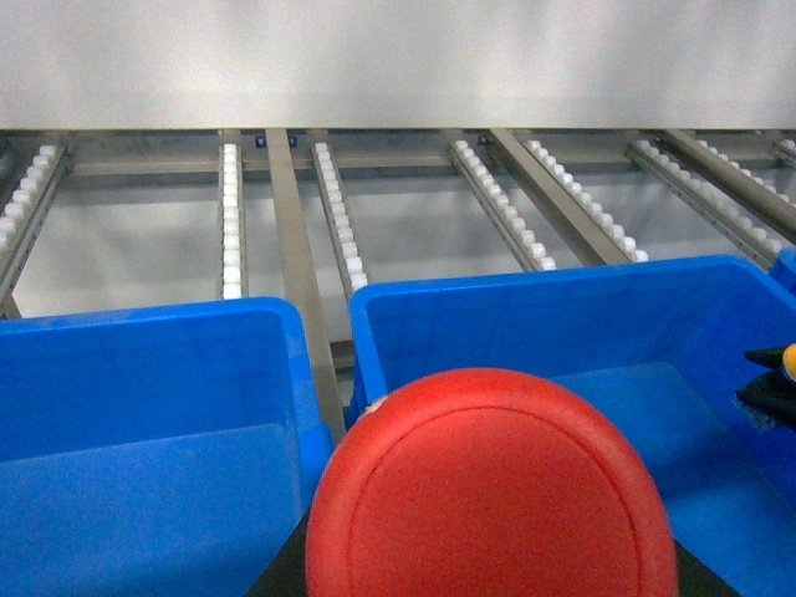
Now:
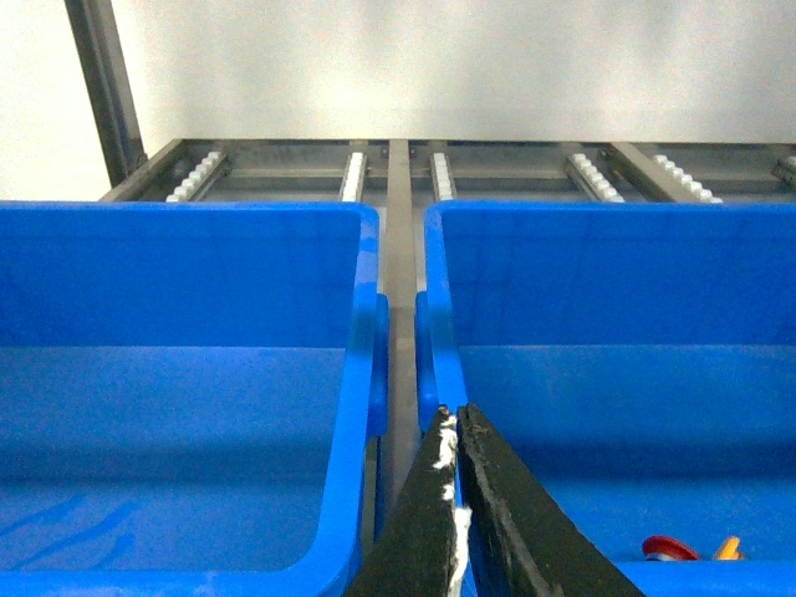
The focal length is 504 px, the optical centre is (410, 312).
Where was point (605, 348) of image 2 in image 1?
hidden
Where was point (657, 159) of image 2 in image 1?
[532, 146]
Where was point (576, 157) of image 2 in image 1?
[459, 145]
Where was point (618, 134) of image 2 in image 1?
[496, 119]
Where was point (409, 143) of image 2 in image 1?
[287, 132]
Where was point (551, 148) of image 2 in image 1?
[434, 135]
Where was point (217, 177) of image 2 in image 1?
[57, 179]
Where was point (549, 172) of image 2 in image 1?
[432, 158]
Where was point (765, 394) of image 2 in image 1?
[644, 416]
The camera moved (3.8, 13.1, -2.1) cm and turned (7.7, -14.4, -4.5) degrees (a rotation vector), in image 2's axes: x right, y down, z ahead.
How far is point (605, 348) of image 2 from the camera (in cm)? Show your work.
Same point in image 1: hidden, so can't triangulate
Estimated depth ≈ 51.5 cm
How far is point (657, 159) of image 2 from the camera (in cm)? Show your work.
Same point in image 1: (532, 146)
Lens distortion: small
Without the rotation = (532, 146) rotated by (-7.7, 14.4, 4.5) degrees = (682, 222)
Disparity in y = 222 − 159 = 63 px
Pixels from centre = 222 − 312 = -90 px
Depth = (focal length × move down − pixels from centre × move ahead) ÷ disparity = (504 × 13.1 − (-90) × (-2.1)) ÷ 63 = (6602.4 − 189) ÷ 63 = 6413.4 ÷ 63 = 101.8 cm
